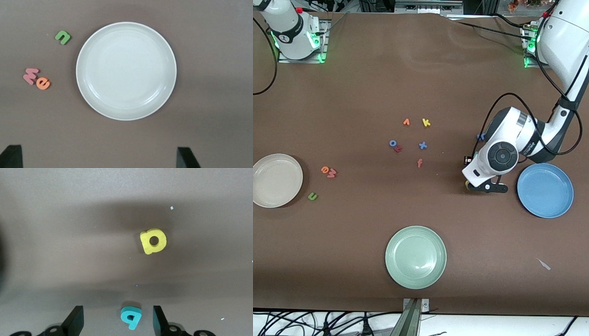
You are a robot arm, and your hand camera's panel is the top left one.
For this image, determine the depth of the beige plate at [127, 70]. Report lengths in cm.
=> Around 53.6 centimeters.
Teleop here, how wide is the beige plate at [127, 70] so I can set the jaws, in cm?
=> Around 19.9 centimeters.
